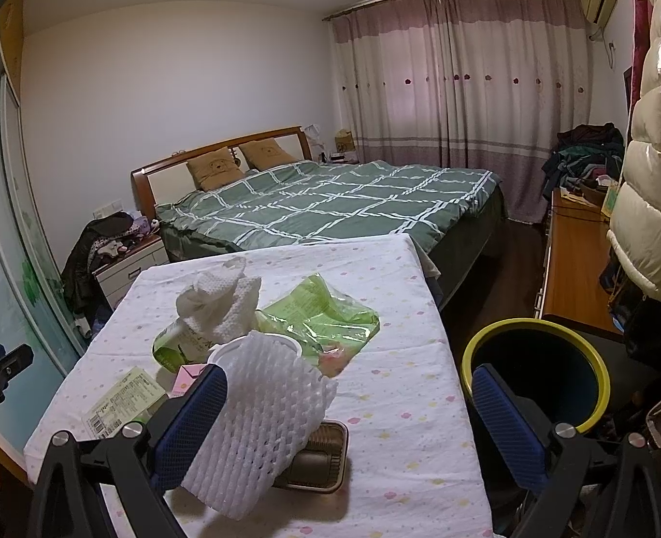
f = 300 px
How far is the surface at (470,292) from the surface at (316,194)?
1.17m

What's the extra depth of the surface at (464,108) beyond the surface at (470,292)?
0.68m

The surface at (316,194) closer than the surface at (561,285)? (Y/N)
N

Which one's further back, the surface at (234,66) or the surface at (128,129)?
the surface at (234,66)

